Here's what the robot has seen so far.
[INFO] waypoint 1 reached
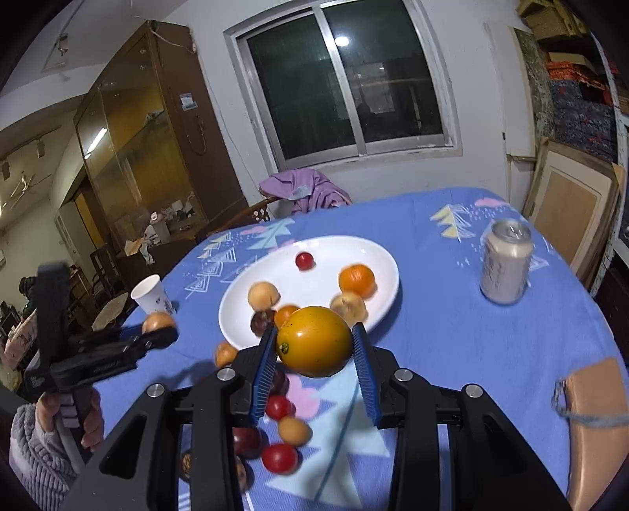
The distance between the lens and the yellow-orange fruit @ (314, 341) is 10.5 cm.
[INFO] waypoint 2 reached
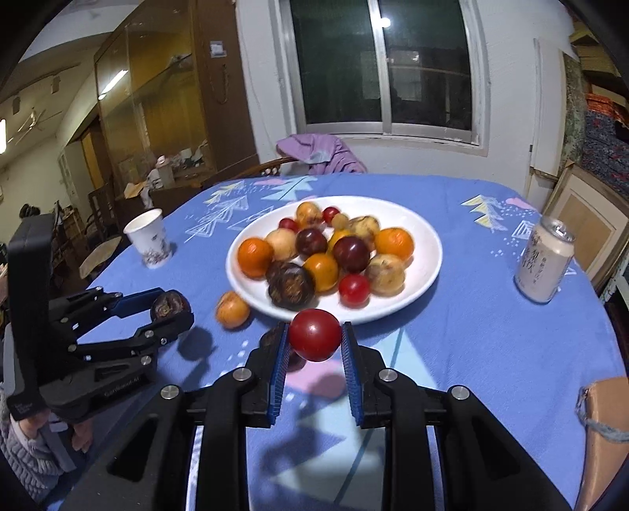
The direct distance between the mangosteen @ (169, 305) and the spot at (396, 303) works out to 19.6 cm.
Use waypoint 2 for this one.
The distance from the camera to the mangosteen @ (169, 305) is 18.1 cm.
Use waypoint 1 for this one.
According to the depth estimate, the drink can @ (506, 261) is 20.5 cm from the camera.
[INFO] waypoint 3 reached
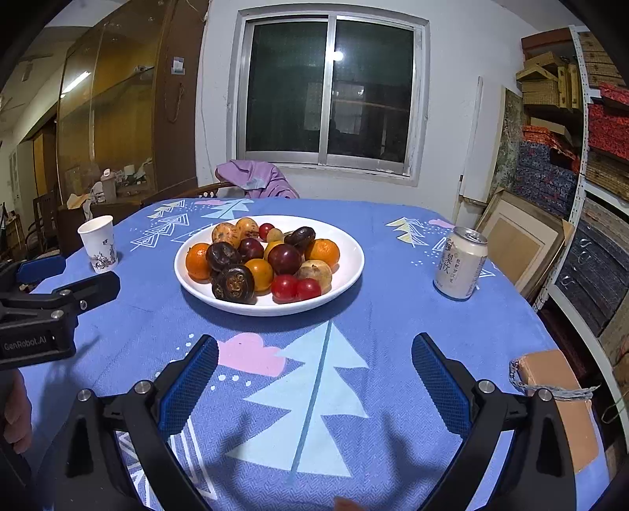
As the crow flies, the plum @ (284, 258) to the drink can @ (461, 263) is 22.5 cm.
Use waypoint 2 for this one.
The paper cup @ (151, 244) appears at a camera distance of 32.6 cm.
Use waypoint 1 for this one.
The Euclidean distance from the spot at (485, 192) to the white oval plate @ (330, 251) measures 41.7 cm.
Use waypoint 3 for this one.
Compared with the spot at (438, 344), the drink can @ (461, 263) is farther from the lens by 4.4 cm.
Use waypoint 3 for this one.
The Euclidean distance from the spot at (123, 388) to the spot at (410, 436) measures 25.3 cm.
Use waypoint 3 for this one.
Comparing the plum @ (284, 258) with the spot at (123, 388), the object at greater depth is the plum @ (284, 258).
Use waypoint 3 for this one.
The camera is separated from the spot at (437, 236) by 48.2 cm.
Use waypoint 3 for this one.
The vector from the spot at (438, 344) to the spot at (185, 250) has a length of 34.4 cm.
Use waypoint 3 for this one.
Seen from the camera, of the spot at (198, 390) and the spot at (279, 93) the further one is the spot at (279, 93).
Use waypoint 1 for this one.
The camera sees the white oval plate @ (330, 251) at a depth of 41.6 cm.
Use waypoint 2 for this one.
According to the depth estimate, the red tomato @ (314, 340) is 11.5 cm from the camera.
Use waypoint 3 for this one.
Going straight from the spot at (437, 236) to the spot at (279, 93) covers 135.8 cm.
